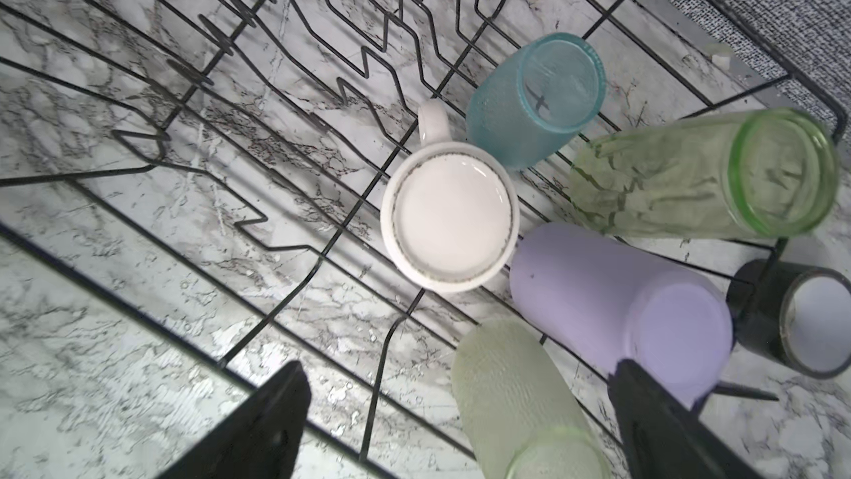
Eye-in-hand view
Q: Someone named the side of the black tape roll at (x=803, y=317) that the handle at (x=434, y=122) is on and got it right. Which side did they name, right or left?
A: left
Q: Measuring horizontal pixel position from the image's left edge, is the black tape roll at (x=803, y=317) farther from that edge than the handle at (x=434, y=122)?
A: yes
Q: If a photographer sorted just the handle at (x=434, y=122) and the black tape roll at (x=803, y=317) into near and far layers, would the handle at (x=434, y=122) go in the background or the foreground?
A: the foreground
